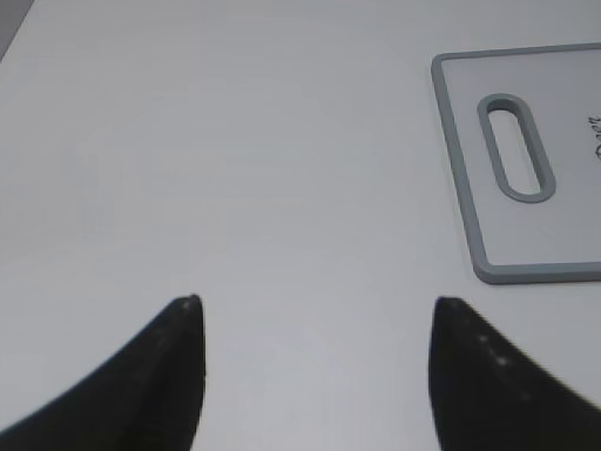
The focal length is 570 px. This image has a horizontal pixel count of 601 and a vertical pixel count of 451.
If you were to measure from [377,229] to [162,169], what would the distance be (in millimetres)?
182

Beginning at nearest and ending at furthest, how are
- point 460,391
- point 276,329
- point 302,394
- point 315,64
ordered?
point 460,391 → point 302,394 → point 276,329 → point 315,64

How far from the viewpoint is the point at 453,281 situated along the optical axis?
38.2 cm

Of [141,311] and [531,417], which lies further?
[141,311]

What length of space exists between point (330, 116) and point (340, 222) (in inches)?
4.37

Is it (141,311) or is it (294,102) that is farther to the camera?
(294,102)

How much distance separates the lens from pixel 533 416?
0.252ft

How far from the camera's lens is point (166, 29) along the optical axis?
580mm

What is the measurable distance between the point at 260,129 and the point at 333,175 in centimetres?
8.3

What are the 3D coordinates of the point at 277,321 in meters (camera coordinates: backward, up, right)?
(-0.378, -0.062, -0.015)

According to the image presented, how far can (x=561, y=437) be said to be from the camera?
7.2 centimetres

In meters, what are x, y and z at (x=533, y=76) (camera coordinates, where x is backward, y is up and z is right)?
(-0.477, 0.125, 0.195)

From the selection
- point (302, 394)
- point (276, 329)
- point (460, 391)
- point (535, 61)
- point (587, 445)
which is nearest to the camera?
point (587, 445)

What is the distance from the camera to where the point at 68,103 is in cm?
52.6

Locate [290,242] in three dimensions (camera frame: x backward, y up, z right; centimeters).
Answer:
(-41.3, -1.2, -0.7)

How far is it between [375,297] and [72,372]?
0.197 meters

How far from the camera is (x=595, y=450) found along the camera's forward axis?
0.069 metres

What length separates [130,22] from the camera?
595 mm

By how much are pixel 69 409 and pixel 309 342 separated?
0.966 ft

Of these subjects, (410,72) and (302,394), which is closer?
(302,394)

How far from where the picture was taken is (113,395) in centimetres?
8.3

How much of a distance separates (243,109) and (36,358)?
0.251 meters

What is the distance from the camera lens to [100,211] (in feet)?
1.466
